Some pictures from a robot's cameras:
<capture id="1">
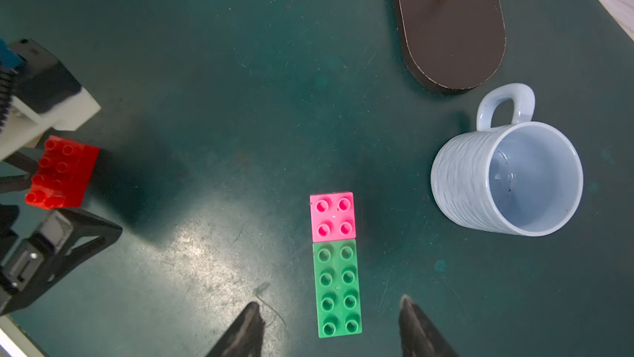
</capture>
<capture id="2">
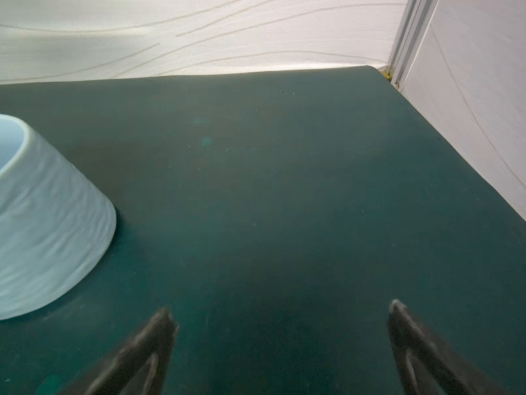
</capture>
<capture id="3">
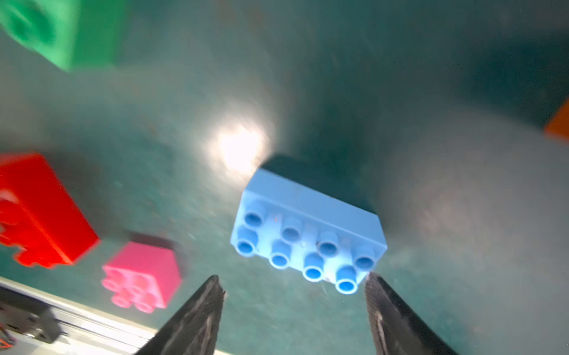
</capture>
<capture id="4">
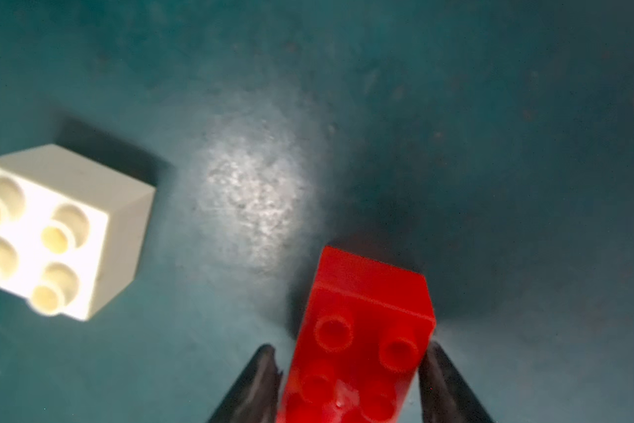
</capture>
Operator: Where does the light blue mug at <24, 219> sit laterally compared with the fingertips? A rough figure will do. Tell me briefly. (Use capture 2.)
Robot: 6 inches to the left to line up with the light blue mug at <24, 219>.
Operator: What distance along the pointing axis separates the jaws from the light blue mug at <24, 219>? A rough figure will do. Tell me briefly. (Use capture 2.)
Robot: Looks like 2 inches.
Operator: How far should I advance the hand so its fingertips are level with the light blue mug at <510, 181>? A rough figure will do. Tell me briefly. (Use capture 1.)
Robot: 8 inches more.
